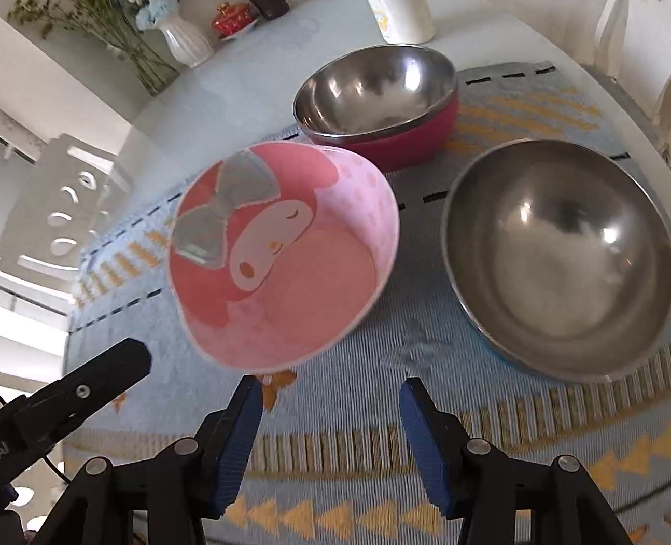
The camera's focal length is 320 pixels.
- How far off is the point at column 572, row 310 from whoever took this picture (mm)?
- Approximately 149 millimetres
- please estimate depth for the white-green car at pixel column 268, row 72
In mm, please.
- I don't see any white-green car in this image.
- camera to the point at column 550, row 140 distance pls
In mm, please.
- Approximately 126 millimetres
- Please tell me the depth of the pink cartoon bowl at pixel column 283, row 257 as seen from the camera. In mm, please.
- Approximately 236 millimetres
